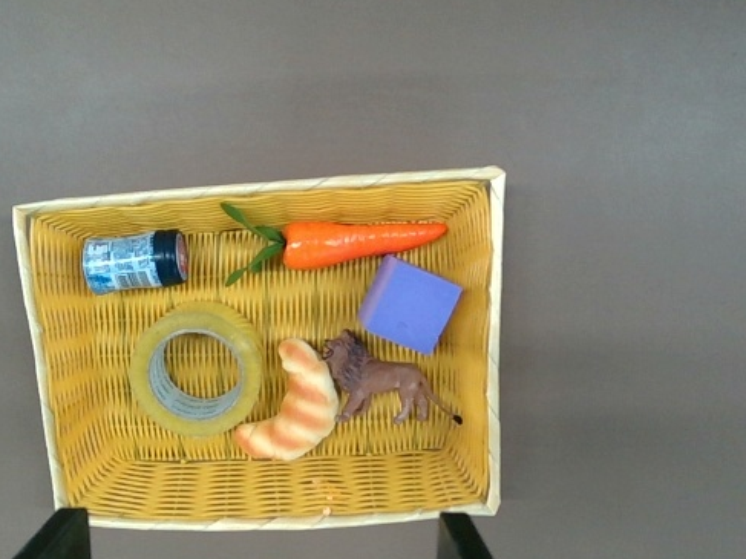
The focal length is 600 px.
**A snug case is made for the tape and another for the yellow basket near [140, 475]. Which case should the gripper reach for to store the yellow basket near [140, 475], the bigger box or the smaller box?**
The bigger box.

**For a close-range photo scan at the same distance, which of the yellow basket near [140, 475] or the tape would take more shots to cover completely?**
The yellow basket.

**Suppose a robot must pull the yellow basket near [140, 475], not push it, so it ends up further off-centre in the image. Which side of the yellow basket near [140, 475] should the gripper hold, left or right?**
Left.

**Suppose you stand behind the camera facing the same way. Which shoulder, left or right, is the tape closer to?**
Left.

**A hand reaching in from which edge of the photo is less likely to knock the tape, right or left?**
Right.

